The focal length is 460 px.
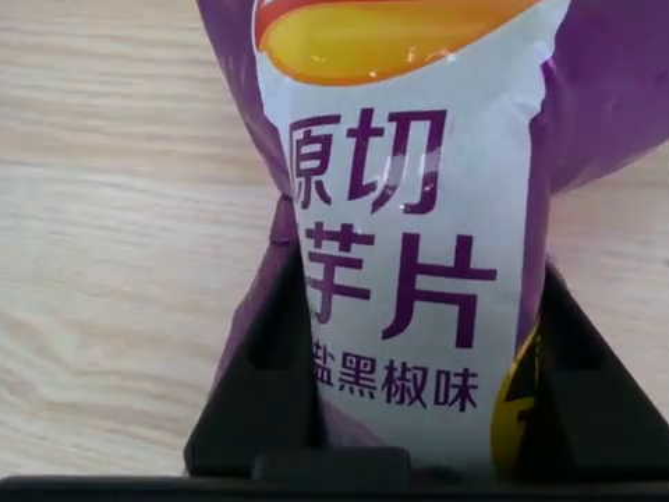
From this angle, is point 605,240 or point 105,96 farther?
point 105,96

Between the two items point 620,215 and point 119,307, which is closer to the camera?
point 620,215

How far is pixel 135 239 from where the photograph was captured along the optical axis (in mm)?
212

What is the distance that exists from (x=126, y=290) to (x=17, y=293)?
2.31 inches

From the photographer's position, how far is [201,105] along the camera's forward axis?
8.24 inches

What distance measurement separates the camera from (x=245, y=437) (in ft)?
0.23

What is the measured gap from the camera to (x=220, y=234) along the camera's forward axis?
0.20m

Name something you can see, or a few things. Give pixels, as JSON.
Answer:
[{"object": "purple chip bag", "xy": [406, 126]}]

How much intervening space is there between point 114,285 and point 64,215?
0.143 ft

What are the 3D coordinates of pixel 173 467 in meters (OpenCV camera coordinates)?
(-0.067, 0.092, 0.197)

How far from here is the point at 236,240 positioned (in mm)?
199

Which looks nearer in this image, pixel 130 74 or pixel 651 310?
pixel 651 310

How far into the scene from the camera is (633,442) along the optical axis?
6.2 centimetres

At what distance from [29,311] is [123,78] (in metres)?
0.12

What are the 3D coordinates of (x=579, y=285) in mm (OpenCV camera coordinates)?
(93, 13, 165)

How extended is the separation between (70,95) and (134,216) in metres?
0.07

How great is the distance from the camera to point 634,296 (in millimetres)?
159

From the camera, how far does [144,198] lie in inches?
8.37
